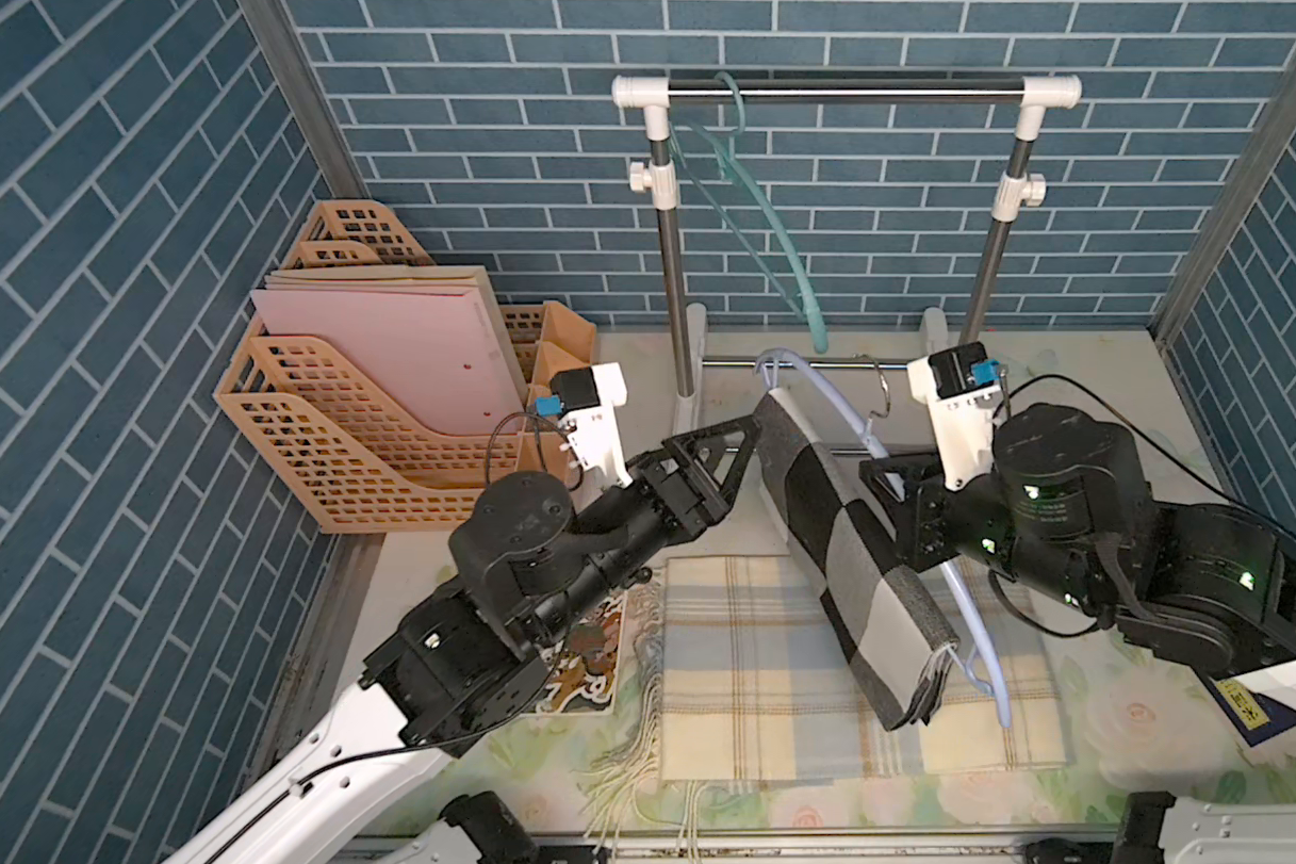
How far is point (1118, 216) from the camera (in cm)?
110.9
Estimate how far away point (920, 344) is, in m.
1.200
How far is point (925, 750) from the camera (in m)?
0.828
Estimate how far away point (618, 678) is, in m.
0.879
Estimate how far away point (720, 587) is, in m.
0.945
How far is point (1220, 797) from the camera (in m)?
0.815
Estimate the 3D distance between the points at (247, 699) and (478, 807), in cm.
37.6
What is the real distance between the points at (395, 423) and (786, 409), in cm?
52.4
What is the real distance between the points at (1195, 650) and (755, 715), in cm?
54.3
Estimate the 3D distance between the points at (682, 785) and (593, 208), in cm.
74.2
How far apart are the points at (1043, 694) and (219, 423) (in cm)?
91.9
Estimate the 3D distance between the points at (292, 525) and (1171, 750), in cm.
103.5
